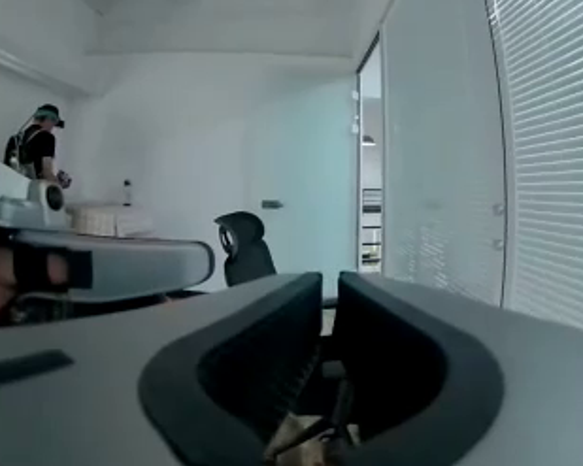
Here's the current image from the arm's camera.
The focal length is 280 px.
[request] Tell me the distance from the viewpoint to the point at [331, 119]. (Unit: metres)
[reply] Around 2.62 metres.
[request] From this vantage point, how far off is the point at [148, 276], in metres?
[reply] Around 0.14 metres.
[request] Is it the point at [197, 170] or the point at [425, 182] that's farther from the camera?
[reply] The point at [197, 170].
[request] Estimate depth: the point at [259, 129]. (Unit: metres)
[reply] Around 2.67 metres.
